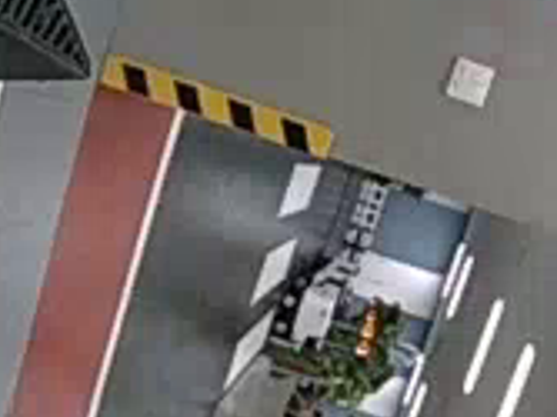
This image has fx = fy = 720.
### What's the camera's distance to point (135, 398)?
423.0 cm.

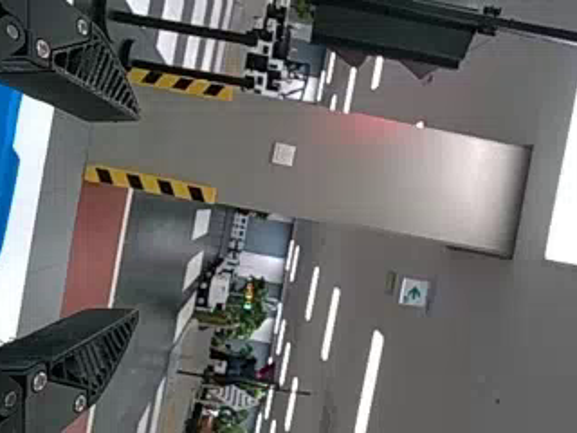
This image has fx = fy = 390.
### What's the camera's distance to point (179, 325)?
706.9 cm.

